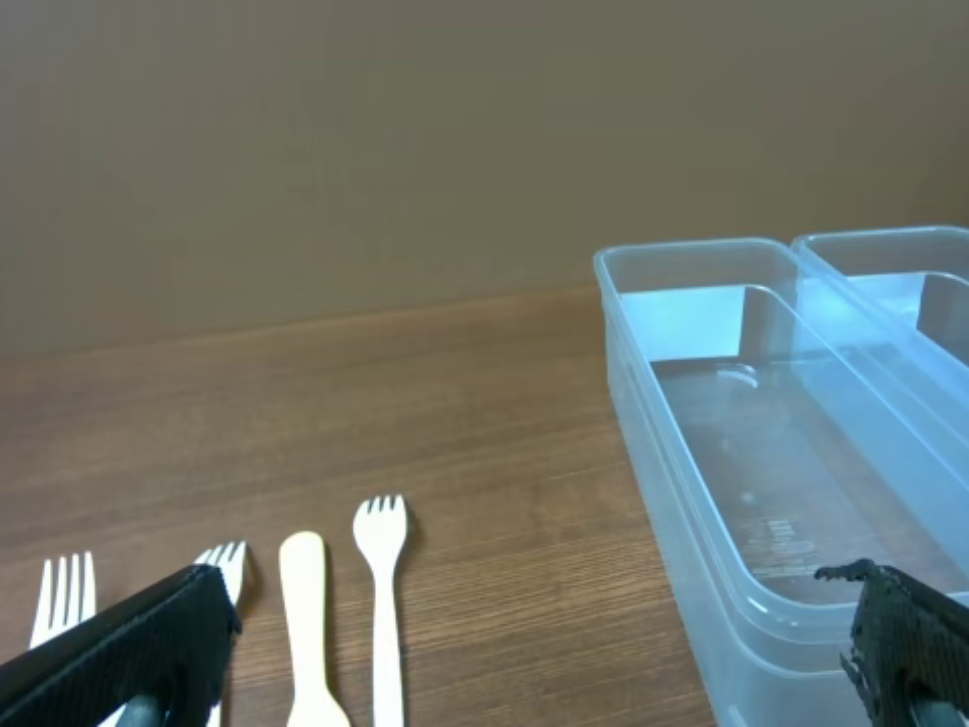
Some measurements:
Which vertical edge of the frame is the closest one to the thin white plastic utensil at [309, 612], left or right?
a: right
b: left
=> b: left
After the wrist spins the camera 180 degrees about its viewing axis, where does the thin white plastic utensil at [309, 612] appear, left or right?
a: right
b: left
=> a: right
